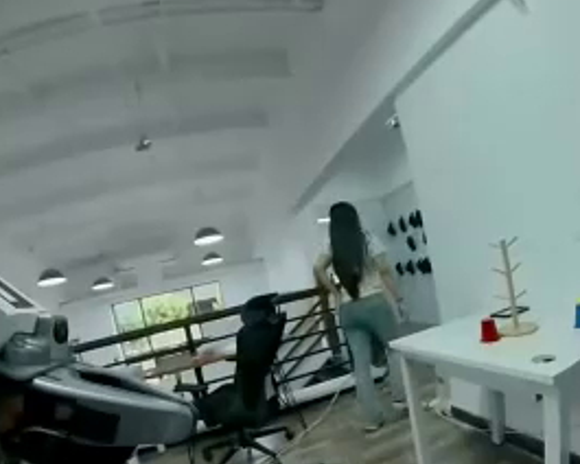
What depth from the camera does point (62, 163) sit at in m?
4.32

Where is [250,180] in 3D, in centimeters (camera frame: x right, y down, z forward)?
(-68.4, -89.9, 585.3)

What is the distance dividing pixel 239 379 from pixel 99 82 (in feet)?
11.22

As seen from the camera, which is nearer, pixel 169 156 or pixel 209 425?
pixel 209 425

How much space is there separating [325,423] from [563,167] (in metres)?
2.26

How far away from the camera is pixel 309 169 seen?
369.3cm

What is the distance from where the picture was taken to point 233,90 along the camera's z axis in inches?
161.95

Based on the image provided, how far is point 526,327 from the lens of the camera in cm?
96.7

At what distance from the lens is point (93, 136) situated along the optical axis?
165.76 inches

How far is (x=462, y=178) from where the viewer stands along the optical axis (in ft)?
5.25

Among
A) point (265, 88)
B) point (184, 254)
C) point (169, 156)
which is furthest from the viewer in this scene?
point (184, 254)

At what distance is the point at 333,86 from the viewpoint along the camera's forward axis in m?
2.80

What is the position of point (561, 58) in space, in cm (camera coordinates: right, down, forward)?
(97.0, -71.2, 97.1)

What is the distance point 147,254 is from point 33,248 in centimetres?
203.8

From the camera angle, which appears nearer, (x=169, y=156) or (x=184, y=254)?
(x=169, y=156)

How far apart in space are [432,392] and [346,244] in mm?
1434

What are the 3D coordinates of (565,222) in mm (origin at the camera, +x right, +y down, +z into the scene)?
(1062, -90, 1046)

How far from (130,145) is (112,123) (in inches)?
19.86

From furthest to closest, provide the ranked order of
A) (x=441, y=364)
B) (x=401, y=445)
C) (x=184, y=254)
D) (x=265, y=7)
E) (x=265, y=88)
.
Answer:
(x=184, y=254), (x=265, y=88), (x=265, y=7), (x=401, y=445), (x=441, y=364)

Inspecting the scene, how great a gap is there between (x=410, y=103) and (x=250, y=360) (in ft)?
5.92

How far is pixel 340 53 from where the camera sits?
260.1 cm

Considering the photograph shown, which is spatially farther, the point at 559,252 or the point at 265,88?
the point at 265,88

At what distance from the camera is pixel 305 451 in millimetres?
1851
